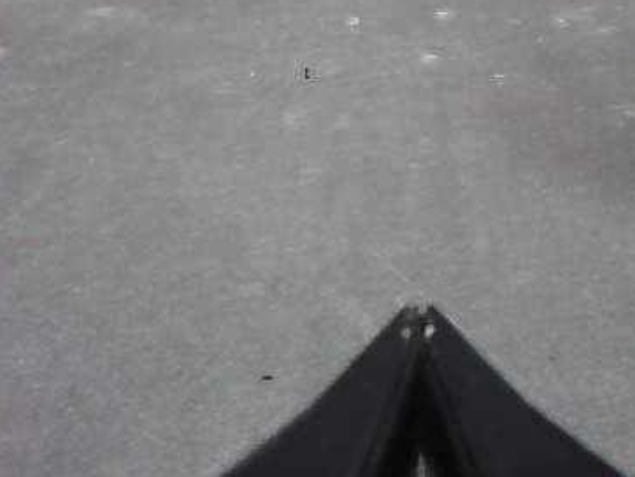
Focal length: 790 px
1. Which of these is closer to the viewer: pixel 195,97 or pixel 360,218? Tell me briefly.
Of pixel 195,97 and pixel 360,218, the one in front from the camera's view is pixel 360,218.
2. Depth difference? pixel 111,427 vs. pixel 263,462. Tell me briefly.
Pixel 111,427 is more remote from the camera than pixel 263,462 by 20.2 centimeters.
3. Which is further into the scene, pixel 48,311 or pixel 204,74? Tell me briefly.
Of pixel 48,311 and pixel 204,74, the more distant from the viewpoint is pixel 204,74.
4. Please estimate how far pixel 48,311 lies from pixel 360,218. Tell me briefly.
distance from pixel 48,311 to pixel 360,218 is roughly 13.3 centimeters
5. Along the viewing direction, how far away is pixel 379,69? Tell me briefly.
The estimated depth of pixel 379,69 from the camera is 48.0 centimeters.
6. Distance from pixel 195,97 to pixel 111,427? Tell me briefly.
The Euclidean distance from pixel 111,427 to pixel 195,97 measures 23.6 centimeters.
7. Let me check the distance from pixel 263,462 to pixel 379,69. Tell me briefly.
The direct distance between pixel 263,462 and pixel 379,69 works out to 41.6 centimeters.
